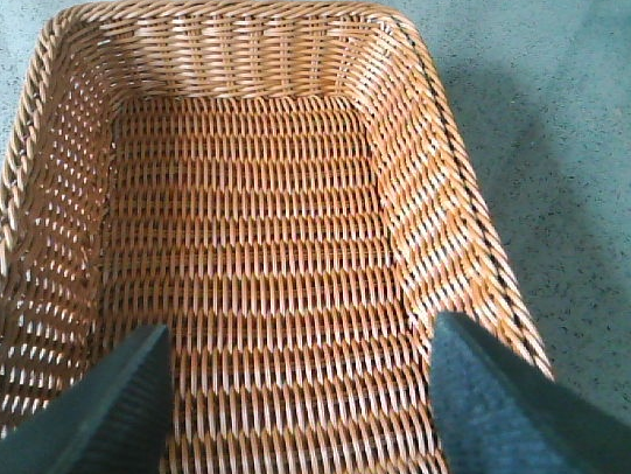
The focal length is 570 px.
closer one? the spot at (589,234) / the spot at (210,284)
The spot at (210,284)
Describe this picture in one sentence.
An empty woven wicker basket sits on a speckled grey-green surface, with two dark, blurry gripper fingers at the bottom of the view.
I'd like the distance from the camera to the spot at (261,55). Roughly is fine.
16 inches
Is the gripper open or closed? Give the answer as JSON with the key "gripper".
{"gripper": "open"}
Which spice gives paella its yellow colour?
Saffron
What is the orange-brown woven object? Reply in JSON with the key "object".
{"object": "wicker basket"}
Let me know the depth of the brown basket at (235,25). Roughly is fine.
15 inches
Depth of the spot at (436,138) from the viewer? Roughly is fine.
13 inches
